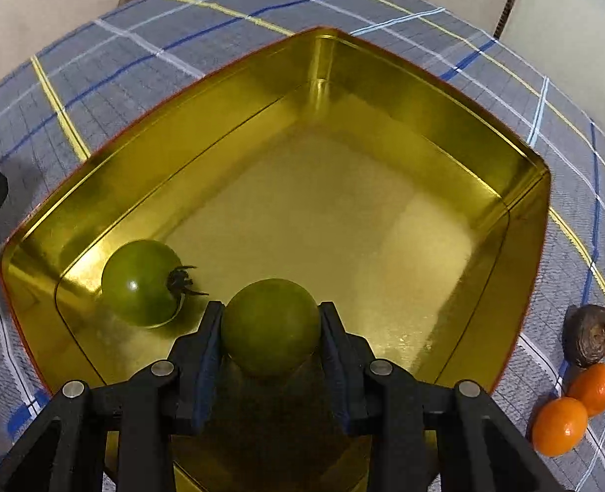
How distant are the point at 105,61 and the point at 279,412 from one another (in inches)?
13.22

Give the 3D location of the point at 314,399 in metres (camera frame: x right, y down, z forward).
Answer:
(0.006, 0.066, 0.119)

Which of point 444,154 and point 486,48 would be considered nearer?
point 444,154

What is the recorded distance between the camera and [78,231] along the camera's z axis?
11.9 centimetres

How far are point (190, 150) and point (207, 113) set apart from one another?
0.024 metres

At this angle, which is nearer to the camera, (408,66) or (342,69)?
(408,66)

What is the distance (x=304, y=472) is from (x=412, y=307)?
3.62 inches

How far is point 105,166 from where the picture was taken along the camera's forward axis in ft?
0.369

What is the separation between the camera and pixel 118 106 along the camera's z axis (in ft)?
0.613

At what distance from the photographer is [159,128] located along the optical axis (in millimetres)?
127

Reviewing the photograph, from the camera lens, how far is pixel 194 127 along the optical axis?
0.147 m

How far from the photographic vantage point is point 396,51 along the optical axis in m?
0.250

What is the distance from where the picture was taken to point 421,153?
0.599ft

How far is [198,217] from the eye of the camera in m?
0.150

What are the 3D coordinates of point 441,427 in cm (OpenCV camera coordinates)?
(4.1, 5.1, 6.8)

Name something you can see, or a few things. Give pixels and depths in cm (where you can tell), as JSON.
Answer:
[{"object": "dull green round fruit", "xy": [270, 326], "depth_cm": 9.9}, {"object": "green tomato", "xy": [141, 283], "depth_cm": 10.2}, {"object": "gold tin box", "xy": [420, 105], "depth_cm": 17.0}, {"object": "dark wrinkled fruit", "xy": [588, 335]}]

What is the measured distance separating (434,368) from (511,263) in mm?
65

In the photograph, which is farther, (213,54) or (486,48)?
(486,48)
